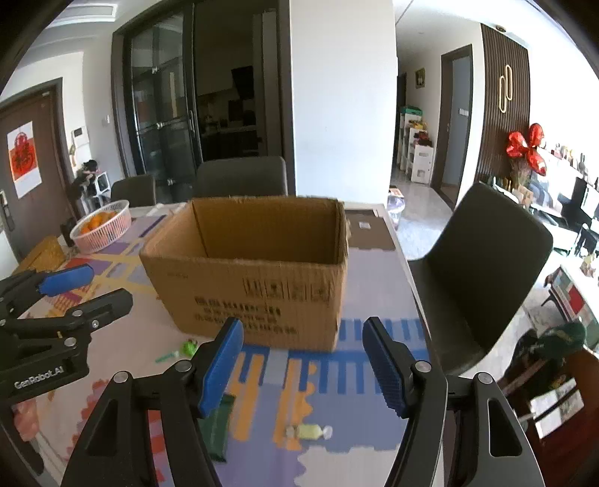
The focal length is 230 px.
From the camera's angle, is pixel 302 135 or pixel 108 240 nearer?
pixel 108 240

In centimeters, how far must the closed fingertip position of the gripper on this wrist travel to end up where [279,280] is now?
8.1

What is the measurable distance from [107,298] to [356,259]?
1.345 ft

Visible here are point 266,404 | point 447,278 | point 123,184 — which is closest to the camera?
point 266,404

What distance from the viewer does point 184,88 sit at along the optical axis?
116.2cm

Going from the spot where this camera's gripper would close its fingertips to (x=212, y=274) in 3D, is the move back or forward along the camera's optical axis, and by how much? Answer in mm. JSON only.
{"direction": "forward", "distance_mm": 84}

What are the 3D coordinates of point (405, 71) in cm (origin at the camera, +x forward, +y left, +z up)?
(313.9, -204.7, 371.4)

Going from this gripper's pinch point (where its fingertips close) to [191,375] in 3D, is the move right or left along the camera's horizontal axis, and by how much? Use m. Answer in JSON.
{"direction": "left", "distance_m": 0.042}

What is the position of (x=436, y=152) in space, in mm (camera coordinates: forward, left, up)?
(2722, -1954, 1542)

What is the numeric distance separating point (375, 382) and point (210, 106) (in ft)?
13.61

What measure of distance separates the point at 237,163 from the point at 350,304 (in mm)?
678

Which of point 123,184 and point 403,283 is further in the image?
point 123,184

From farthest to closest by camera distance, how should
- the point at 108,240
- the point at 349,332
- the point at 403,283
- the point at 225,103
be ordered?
the point at 225,103, the point at 108,240, the point at 403,283, the point at 349,332

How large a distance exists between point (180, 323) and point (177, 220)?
148mm

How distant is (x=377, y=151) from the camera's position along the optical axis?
4.014 ft

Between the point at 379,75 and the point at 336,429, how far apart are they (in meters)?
1.47

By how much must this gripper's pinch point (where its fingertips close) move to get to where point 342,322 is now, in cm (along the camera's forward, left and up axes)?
(19.7, -5.7, -5.8)

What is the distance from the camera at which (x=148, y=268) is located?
0.23 meters

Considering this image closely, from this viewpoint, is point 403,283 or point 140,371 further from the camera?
point 403,283

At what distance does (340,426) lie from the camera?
204mm

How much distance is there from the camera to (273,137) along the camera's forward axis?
1.44 metres

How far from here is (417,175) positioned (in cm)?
306.8

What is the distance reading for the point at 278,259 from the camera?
0.38 m

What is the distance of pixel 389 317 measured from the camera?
327mm

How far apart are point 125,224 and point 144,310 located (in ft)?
1.45

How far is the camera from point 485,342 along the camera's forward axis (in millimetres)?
458

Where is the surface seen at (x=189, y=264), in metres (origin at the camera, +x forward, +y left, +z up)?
(0.209, 0.112, -0.006)
